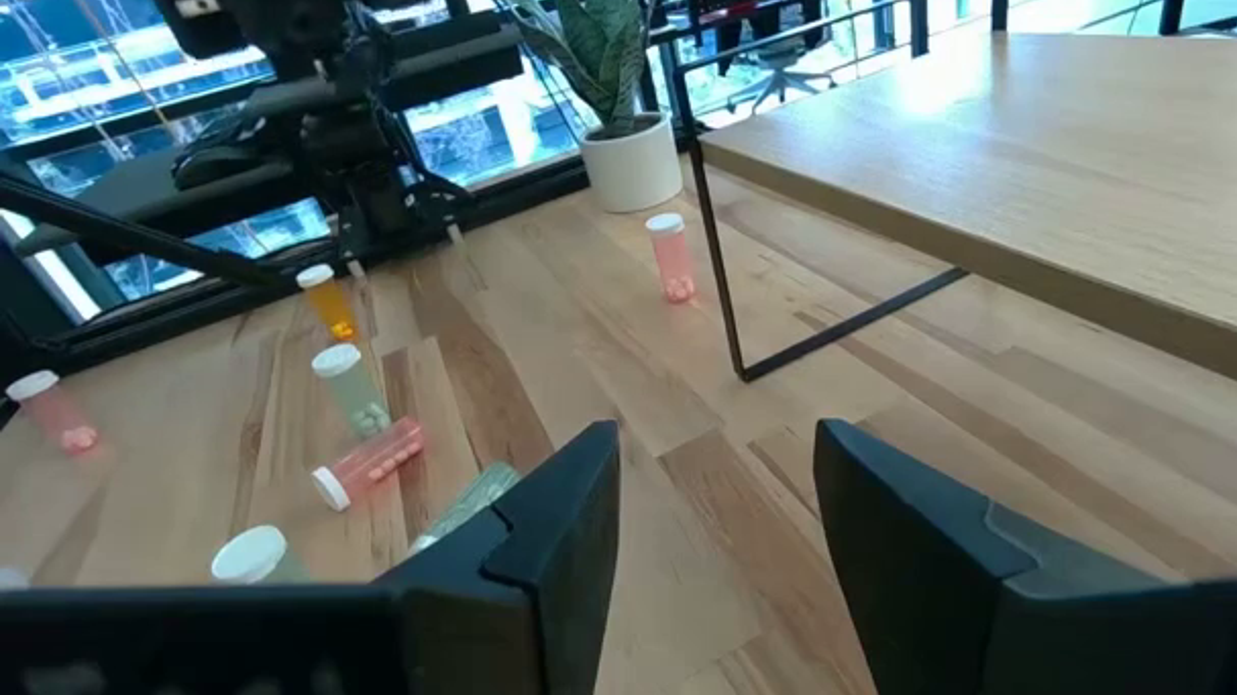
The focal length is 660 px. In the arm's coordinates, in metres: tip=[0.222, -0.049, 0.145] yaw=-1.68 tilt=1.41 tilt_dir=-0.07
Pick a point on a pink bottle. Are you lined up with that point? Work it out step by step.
Pink bottle: pixel (669, 257)
Spot straight below the gripper: below the picture
Error right in the picture ≈ -0.036 m
Error up in the picture ≈ 0.360 m
Picture right, in the arm's axes = (cos(yaw), sin(yaw)) = (cos(-1.68), sin(-1.68)) = (-0.109, -0.994)
Picture up, in the arm's axes = (-sin(yaw), cos(yaw)) = (0.994, -0.109)
Move = error right × picture right + error up × picture up = -0.036 × (-0.109, -0.994) + 0.360 × (0.994, -0.109) = (0.362, -0.003) m
Target = tip + move = (0.222, -0.049) + (0.362, -0.003) = (0.584, -0.052) m
Length of the move = √(0.362² + (-0.003)²) = 0.362 m
Lined up (within 0.02 m)? 0.362 ≥ 0.02, so no
